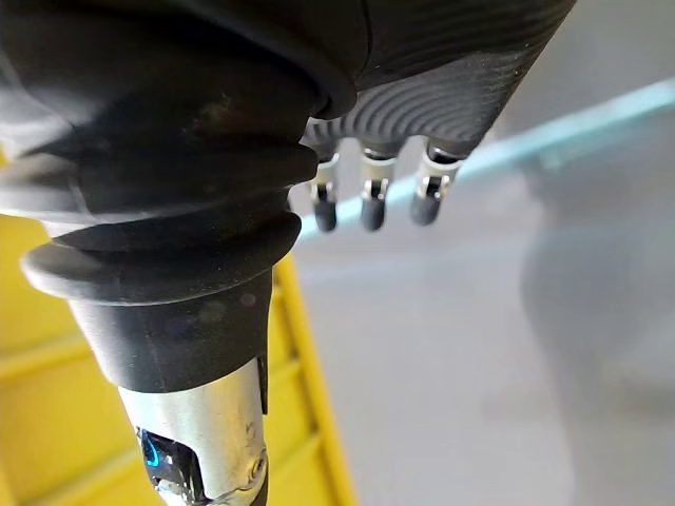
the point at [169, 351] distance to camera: 6.7 centimetres
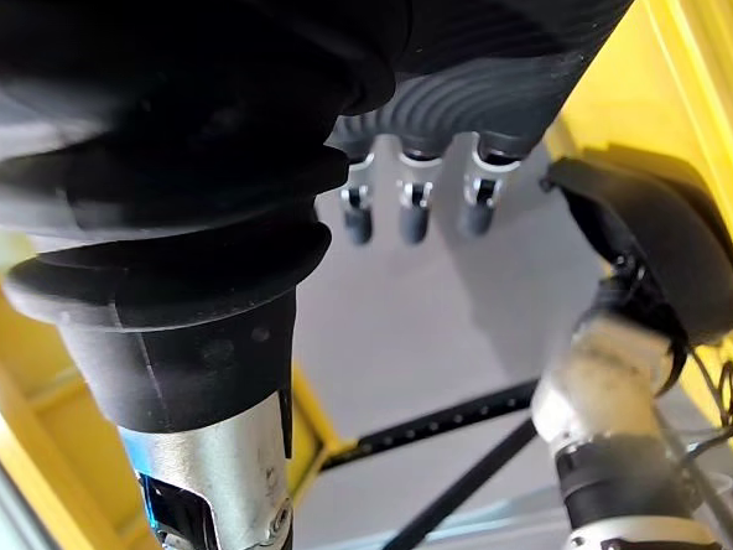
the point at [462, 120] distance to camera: 9.1 centimetres
